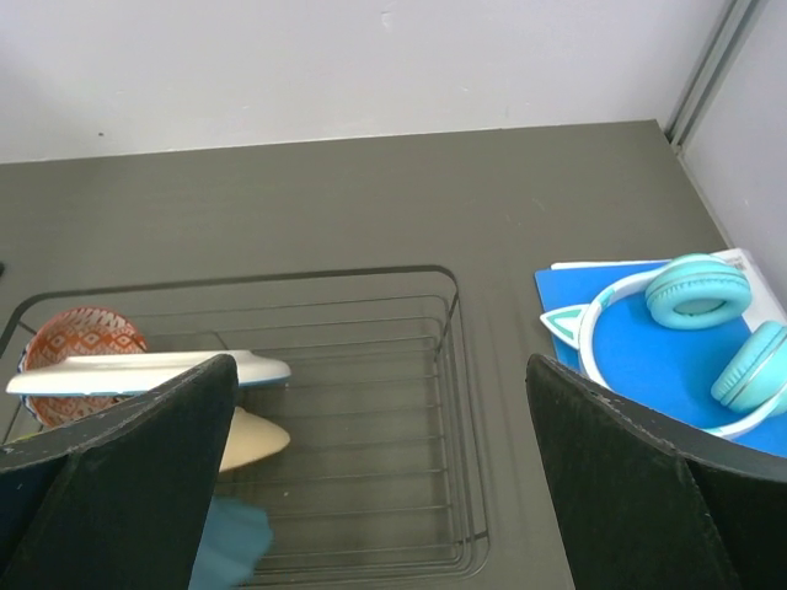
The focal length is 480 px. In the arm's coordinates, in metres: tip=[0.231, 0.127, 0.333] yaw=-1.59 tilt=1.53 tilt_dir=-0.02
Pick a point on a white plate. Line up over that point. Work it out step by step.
White plate: pixel (107, 374)
Spot straight below the gripper: (417, 554)
Gap right in the picture ≈ -0.184 m
Gap up in the picture ≈ 0.071 m
Picture right, in the arm's axes = (cos(yaw), sin(yaw)) = (cos(-1.59), sin(-1.59)) = (-0.019, -1.000)
Picture up, in the arm's axes = (-sin(yaw), cos(yaw)) = (1.000, -0.019)
Move = gap right × picture right + gap up × picture up = -0.184 × (-0.019, -1.000) + 0.071 × (1.000, -0.019) = (0.074, 0.183) m
New position = tip + move = (0.231, 0.127) + (0.074, 0.183) = (0.305, 0.310) m
Distance to move = √(0.074² + 0.183²) = 0.197 m
Lined up to begin with (within 0.02 m)? 0.197 ≥ 0.02, so no
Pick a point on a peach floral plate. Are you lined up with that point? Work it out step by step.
Peach floral plate: pixel (83, 331)
Spot straight below the gripper: (417, 554)
Gap right in the picture ≈ -0.296 m
Gap up in the picture ≈ 0.170 m
Picture right, in the arm's axes = (cos(yaw), sin(yaw)) = (cos(-1.59), sin(-1.59)) = (-0.019, -1.000)
Picture up, in the arm's axes = (-sin(yaw), cos(yaw)) = (1.000, -0.019)
Move = gap right × picture right + gap up × picture up = -0.296 × (-0.019, -1.000) + 0.170 × (1.000, -0.019) = (0.176, 0.293) m
New position = tip + move = (0.231, 0.127) + (0.176, 0.293) = (0.407, 0.420) m
Distance to move = √(0.176² + 0.293²) = 0.342 m
Lined up (within 0.02 m)? 0.342 ≥ 0.02, so no
